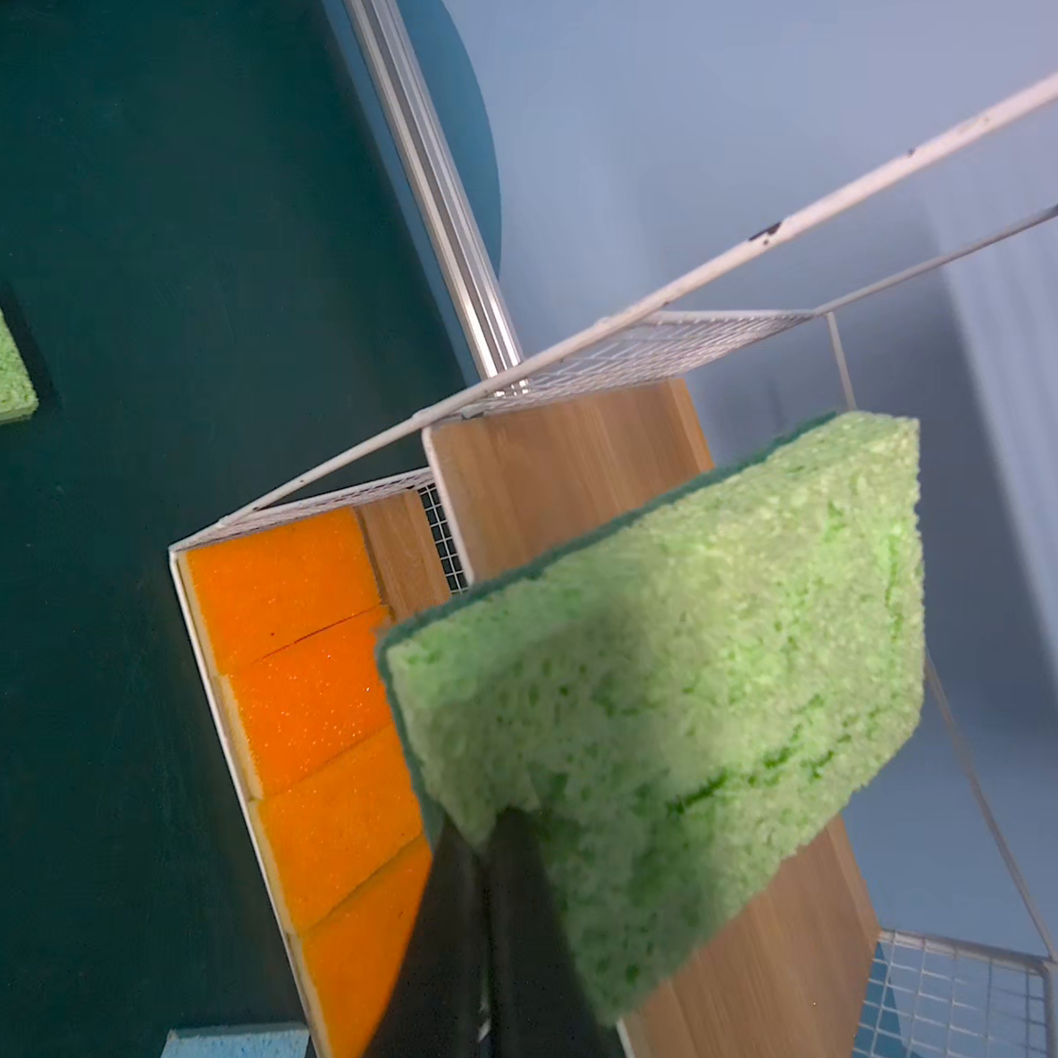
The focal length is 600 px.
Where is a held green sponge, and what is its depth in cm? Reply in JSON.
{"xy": [658, 700], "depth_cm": 9.9}
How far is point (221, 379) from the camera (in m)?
0.41
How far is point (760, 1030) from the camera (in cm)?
22.4
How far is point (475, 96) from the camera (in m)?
0.51
